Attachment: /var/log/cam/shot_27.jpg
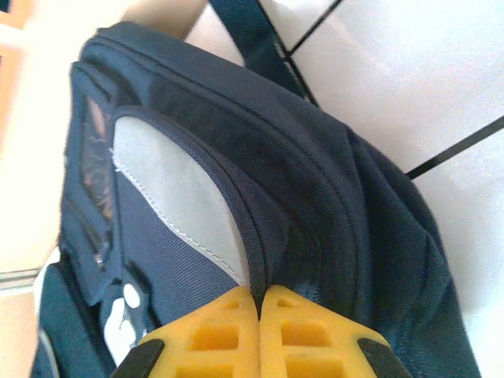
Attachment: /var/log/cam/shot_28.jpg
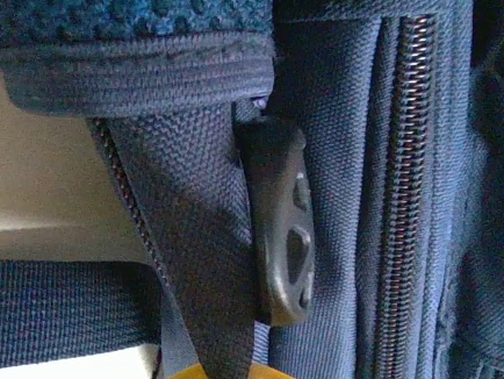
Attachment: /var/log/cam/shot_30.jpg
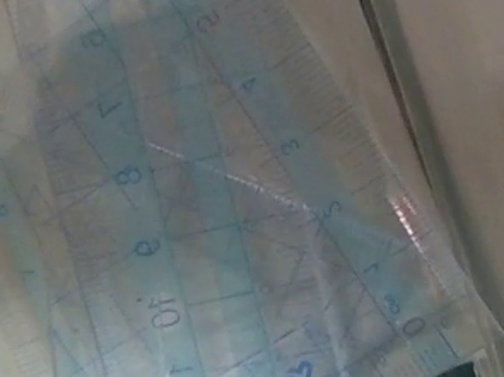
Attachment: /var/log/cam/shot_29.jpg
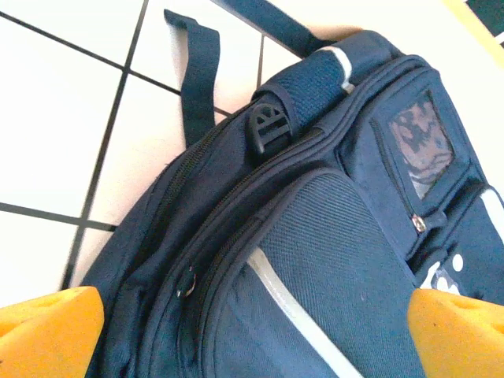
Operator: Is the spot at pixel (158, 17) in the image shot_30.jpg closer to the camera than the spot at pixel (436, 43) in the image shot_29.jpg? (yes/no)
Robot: yes
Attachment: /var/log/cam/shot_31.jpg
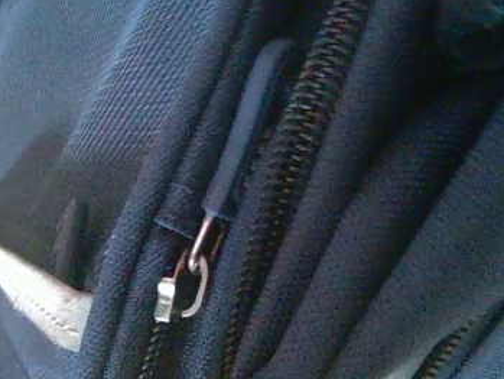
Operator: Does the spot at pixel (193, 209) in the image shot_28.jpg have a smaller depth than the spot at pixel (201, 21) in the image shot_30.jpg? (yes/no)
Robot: yes
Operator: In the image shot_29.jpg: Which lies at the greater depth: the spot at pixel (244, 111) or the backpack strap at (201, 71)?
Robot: the backpack strap at (201, 71)
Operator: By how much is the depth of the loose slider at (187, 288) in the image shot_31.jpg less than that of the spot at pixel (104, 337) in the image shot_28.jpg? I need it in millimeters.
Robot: 22 millimeters
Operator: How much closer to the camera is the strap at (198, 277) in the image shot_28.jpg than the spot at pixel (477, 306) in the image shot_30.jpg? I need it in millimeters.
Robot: 30 millimeters
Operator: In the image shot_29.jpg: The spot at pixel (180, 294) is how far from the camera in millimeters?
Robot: 133 millimeters
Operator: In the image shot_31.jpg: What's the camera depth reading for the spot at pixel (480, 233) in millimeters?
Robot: 78 millimeters
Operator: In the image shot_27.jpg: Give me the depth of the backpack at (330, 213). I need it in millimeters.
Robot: 116 millimeters
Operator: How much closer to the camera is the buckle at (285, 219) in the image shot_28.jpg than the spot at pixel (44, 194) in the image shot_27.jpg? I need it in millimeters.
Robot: 359 millimeters
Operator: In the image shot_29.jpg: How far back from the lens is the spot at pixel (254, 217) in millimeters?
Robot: 152 millimeters
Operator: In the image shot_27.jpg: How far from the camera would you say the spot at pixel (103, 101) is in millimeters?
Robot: 213 millimeters
